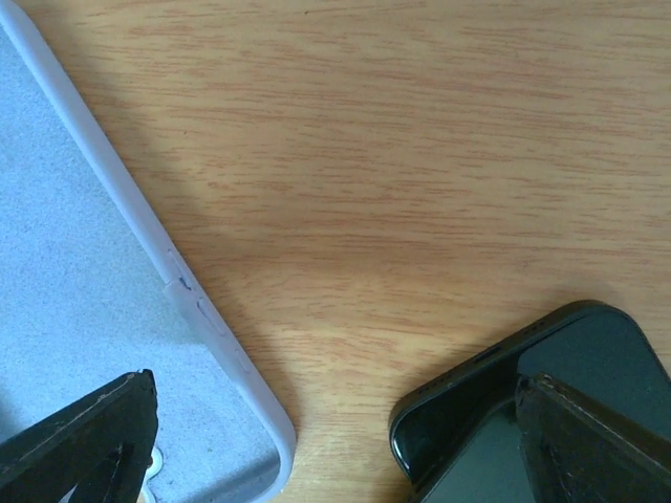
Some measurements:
<question>I'd like the distance from the camera to the black phone at pixel (588, 345). Give it in inches. Roughly is fine. Reply in plain English.</question>
<answer>It's 4in away.</answer>
<question>Left or right of the gripper: the black phone at pixel (588, 345)? Reply in plain English.</question>
<answer>From what I can see, right.</answer>
